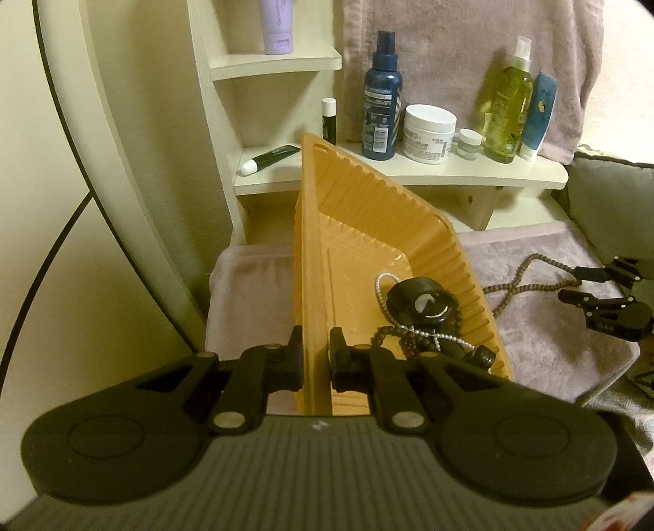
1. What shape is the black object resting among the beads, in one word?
Round
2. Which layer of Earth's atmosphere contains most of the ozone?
The stratosphere
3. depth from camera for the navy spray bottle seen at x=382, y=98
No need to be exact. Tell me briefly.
The distance between the lens and the navy spray bottle seen at x=382, y=98 is 284 mm.
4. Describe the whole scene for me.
A black gripper reaches in from the bottom of the view and is lined up with the edge of a tilted orange-yellow tray holding a dark object and strings of beads. Behind it, cream shelves hold bottles, jars and tubes. Soft mauve-grey towels are spread beneath the tray and hung behind the shelves.
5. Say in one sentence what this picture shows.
A black gripper is at the edge of a tilted orange-yellow tray with beads inside, in front of cream shelves holding toiletry-like bottles and jars.
